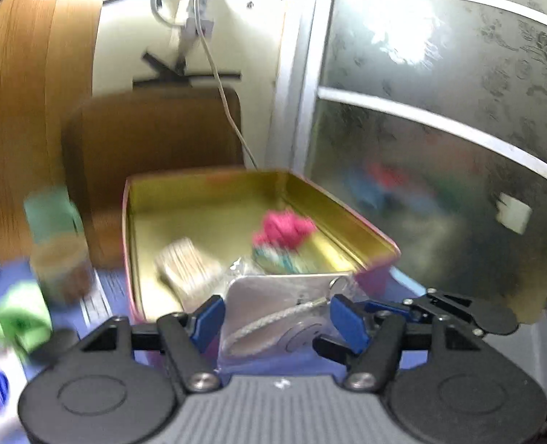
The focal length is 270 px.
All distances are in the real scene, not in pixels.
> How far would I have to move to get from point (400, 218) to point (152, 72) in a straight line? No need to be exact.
Straight line: 56 cm.
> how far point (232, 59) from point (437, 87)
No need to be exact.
I get 41 cm.
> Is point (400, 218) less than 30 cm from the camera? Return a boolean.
false
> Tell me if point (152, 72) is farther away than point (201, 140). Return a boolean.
false
